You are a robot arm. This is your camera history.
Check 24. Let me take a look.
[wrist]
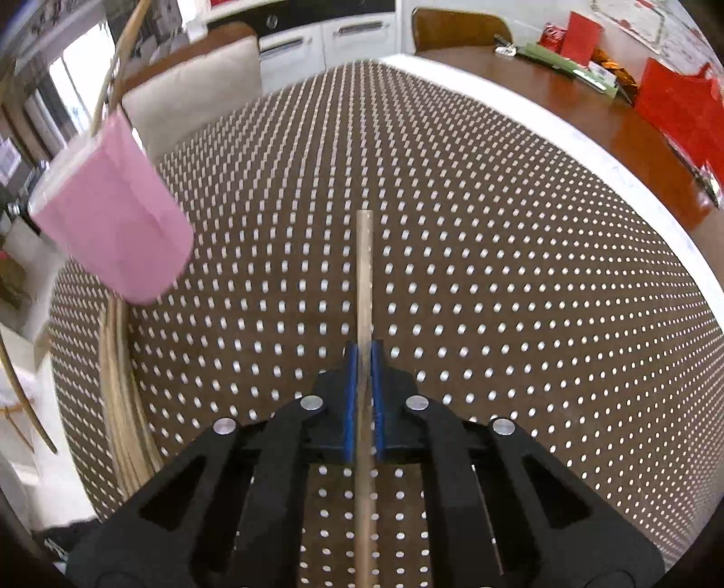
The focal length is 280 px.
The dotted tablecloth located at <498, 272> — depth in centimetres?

15.8 cm

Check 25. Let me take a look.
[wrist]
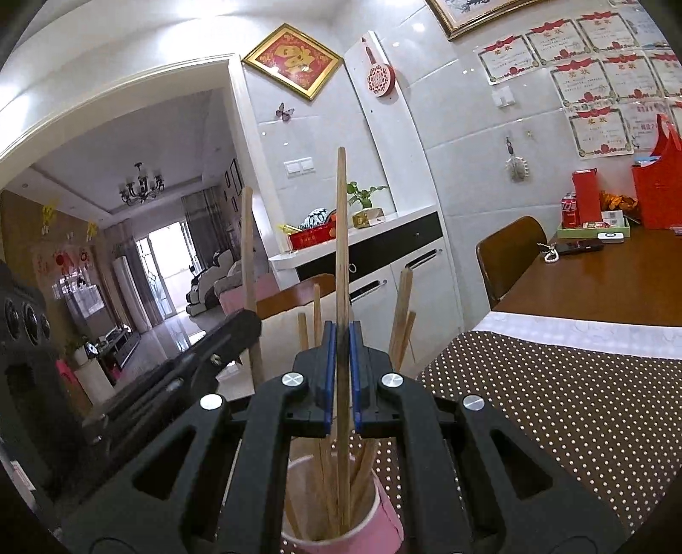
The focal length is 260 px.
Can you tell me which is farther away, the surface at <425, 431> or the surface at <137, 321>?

the surface at <137, 321>

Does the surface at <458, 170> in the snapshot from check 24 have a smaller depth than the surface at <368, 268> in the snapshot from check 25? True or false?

true

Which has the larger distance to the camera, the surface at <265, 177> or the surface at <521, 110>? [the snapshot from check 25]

the surface at <265, 177>

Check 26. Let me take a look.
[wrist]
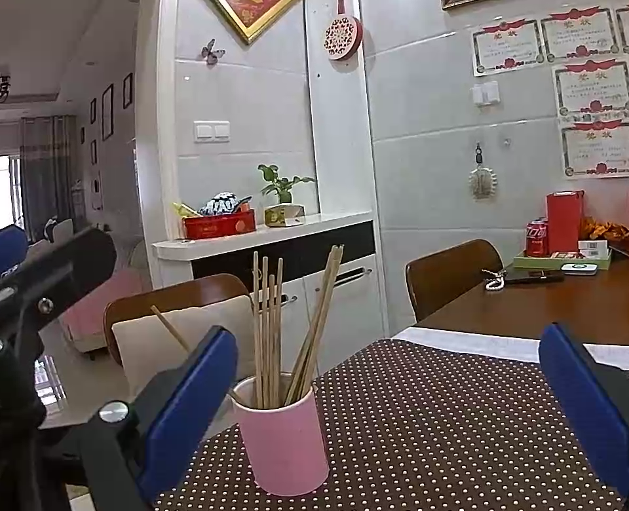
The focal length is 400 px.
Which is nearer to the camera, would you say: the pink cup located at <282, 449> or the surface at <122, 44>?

the pink cup located at <282, 449>

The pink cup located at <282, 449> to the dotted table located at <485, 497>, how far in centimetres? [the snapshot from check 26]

19.6 cm

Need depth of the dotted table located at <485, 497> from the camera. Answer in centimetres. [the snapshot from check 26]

30.7 cm

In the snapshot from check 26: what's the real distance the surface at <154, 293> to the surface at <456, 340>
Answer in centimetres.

76.1 cm

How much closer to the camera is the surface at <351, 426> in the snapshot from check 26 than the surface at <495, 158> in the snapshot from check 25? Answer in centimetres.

53.7 cm

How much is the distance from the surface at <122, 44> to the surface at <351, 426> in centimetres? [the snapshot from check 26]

390.1 cm

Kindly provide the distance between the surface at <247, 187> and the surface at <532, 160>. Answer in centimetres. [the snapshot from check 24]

25.6 cm

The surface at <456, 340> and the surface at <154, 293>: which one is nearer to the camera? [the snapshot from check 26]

the surface at <456, 340>

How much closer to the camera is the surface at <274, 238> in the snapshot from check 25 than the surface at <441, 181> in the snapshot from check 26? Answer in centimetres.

24.4 cm

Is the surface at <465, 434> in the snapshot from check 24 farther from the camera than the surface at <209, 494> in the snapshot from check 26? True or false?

false

